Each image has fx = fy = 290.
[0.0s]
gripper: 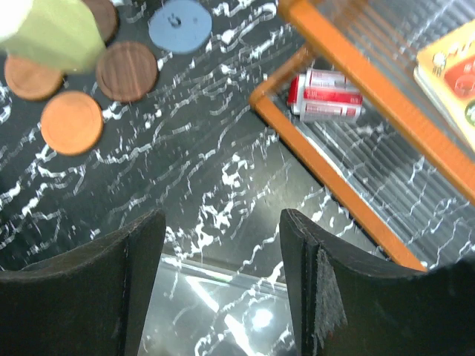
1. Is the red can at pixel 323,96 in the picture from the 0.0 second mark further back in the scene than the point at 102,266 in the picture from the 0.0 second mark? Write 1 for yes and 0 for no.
1
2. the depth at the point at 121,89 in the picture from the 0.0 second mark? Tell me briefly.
40.2 centimetres, roughly.
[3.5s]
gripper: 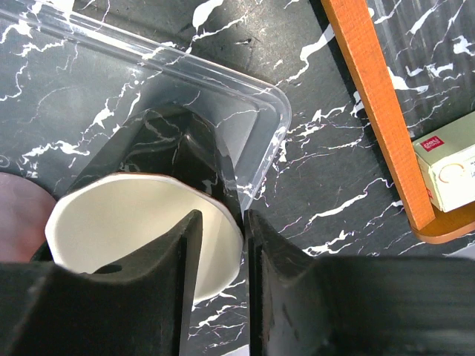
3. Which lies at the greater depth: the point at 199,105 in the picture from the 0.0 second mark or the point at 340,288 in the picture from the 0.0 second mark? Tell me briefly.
The point at 199,105 in the picture from the 0.0 second mark, by depth.
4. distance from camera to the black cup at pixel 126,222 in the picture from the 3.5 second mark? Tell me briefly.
Roughly 14.5 centimetres.
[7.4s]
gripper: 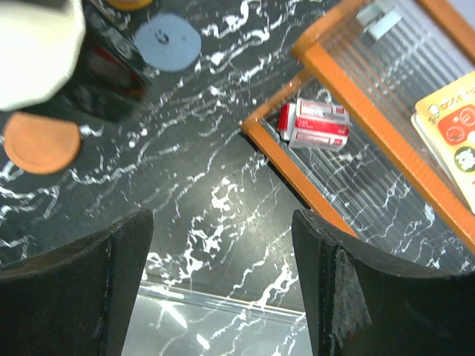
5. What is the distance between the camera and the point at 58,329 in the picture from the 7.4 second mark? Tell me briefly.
Roughly 6.8 centimetres from the viewpoint.
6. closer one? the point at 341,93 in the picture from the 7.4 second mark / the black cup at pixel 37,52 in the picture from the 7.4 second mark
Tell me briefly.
Should be the black cup at pixel 37,52 in the picture from the 7.4 second mark.
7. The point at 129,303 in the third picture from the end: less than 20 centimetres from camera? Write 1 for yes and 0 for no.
1
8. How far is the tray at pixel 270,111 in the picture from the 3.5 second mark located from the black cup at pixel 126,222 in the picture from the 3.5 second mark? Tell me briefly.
My estimate is 12.7 centimetres.
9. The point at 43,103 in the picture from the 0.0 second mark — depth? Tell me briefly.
Roughly 41.7 centimetres.
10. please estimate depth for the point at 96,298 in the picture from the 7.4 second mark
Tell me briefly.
I'd estimate 8.6 centimetres.
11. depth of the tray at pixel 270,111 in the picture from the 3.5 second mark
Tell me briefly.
Maybe 21.4 centimetres.
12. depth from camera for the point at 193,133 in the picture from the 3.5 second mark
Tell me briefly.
I'd estimate 15.1 centimetres.
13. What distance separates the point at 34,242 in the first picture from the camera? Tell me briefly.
Estimated at 39.7 centimetres.
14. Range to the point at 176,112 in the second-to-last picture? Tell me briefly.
The camera is 17.9 centimetres from the point at 176,112 in the second-to-last picture.
